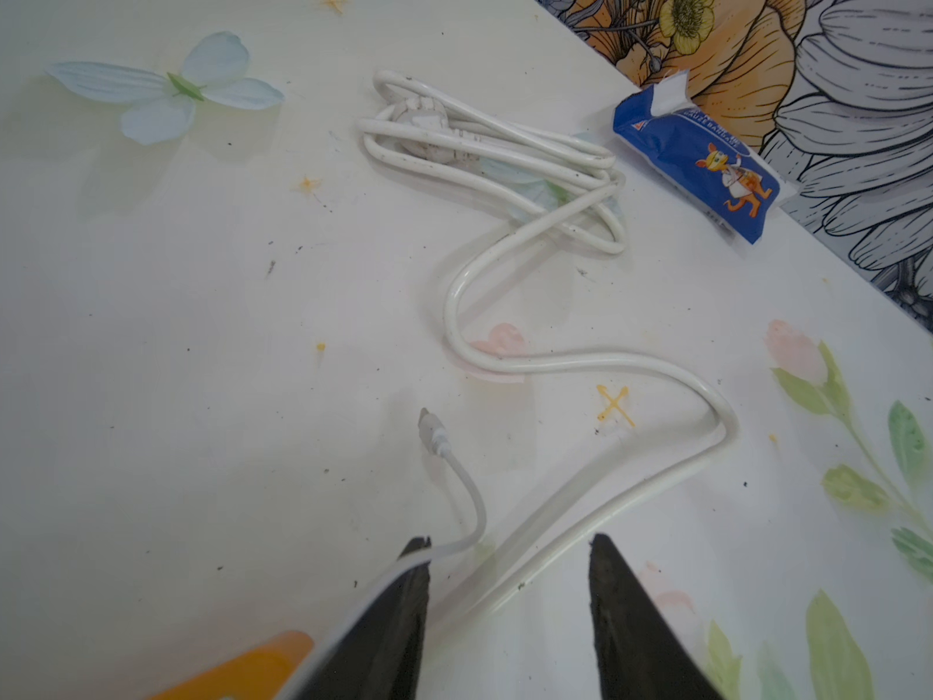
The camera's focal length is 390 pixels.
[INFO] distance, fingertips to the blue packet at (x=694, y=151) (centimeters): 30.5
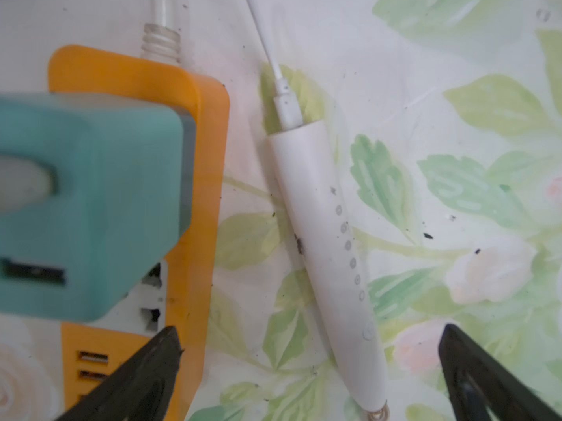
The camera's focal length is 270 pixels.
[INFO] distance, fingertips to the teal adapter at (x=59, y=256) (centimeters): 7.7
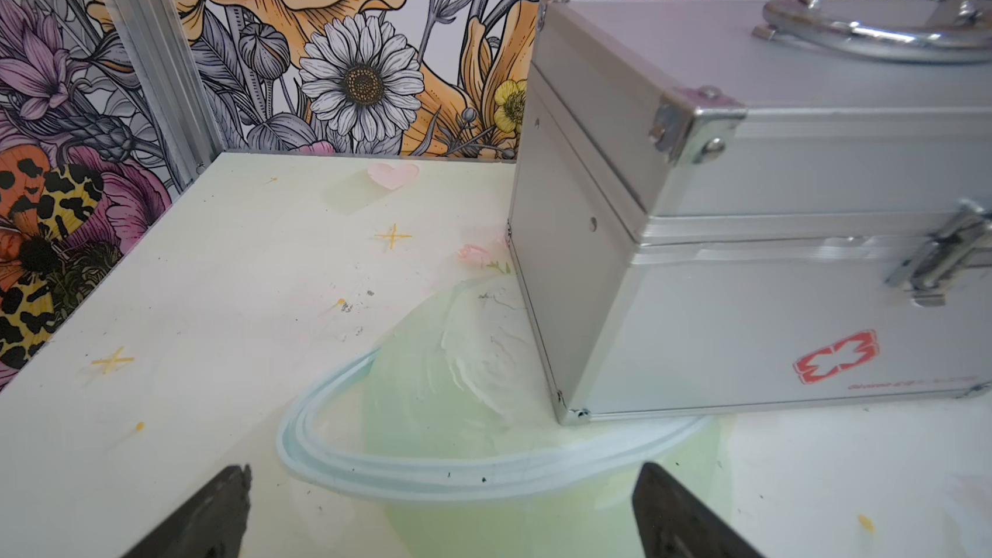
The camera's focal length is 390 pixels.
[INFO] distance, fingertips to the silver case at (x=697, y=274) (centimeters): 10.8
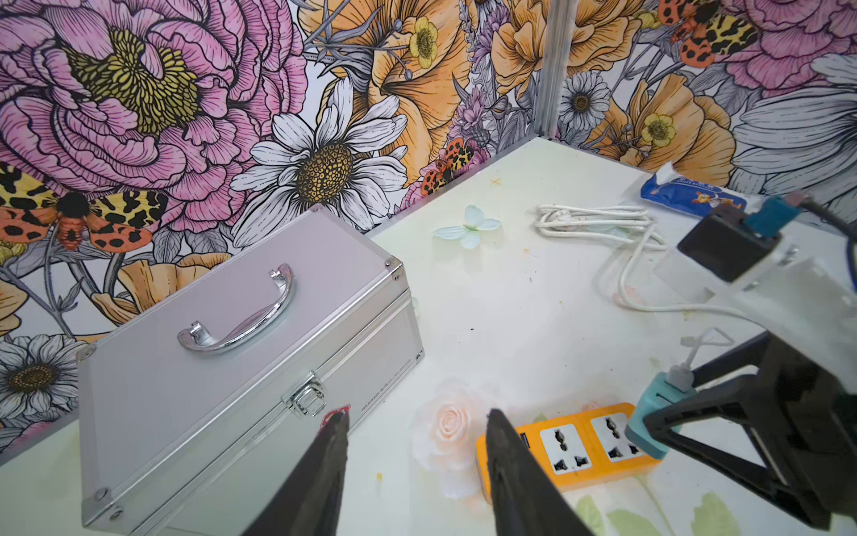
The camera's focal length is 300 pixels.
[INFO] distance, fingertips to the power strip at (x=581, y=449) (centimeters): 25.6
